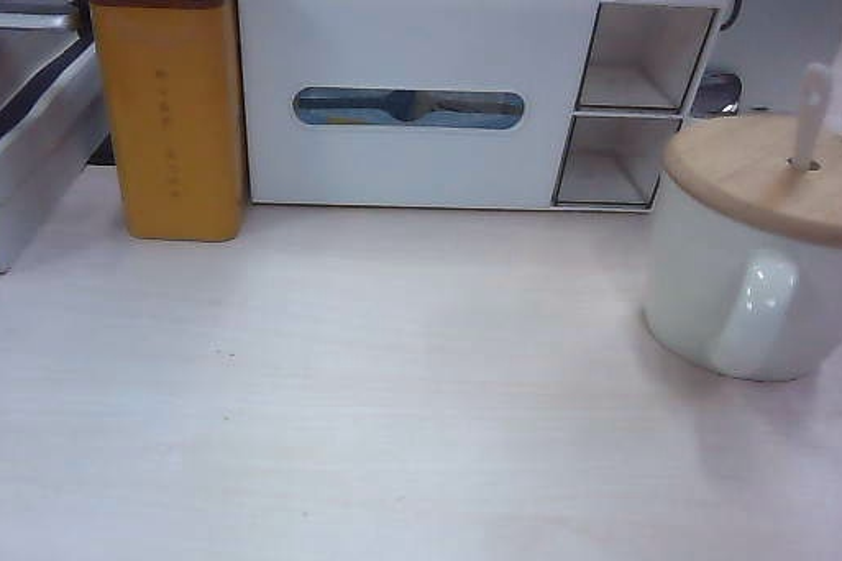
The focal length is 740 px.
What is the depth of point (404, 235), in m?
0.414
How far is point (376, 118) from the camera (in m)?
0.395
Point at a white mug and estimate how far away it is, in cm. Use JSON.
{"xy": [747, 263], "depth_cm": 27.9}
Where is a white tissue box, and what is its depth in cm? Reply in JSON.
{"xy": [409, 102], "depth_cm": 39.0}
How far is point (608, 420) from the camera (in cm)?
30.3
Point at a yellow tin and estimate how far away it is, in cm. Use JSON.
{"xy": [184, 120], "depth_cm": 35.6}
